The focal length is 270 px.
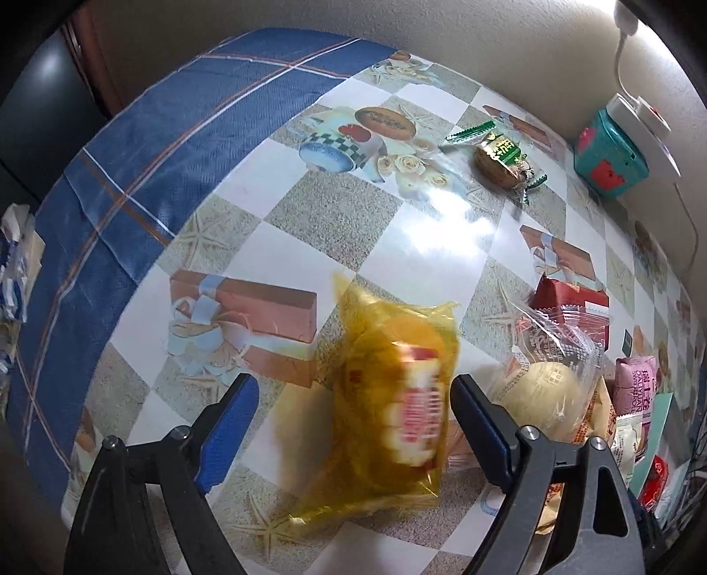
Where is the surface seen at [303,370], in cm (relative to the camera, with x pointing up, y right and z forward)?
(-3.4, -2.5, 13.4)

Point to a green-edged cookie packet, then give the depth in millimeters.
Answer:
[499, 157], 166 millimeters

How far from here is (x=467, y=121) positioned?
0.205 meters

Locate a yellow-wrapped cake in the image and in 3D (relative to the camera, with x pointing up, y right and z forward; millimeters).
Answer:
[393,397], at (-34, 15, 94)

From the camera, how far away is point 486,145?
0.550ft

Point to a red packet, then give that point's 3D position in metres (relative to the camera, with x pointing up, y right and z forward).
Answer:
(570, 300), at (0.002, 0.138, 0.131)

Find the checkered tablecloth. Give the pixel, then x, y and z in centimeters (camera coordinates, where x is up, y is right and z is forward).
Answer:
(283,212), at (5.6, -4.3, 15.7)

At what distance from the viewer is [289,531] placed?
108 mm

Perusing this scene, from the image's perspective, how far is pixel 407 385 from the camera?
9.5 centimetres

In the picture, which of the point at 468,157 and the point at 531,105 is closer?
the point at 468,157

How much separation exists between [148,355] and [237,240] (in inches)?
3.51

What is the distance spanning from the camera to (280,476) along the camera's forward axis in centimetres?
11.8

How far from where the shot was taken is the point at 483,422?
7.7 centimetres

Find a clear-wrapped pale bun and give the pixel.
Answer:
(546,389)

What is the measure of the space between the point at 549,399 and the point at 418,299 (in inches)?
3.56

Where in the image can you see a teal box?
(610, 155)

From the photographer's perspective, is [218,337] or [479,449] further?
[218,337]

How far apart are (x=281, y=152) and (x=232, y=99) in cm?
11.3

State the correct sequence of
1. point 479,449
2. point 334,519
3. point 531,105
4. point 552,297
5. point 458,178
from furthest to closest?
point 531,105
point 458,178
point 552,297
point 334,519
point 479,449

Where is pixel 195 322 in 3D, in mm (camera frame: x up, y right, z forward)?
(-10, -88, 135)

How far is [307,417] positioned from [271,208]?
0.407 feet

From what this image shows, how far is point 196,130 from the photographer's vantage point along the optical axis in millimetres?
176

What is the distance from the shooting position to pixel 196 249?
146 mm
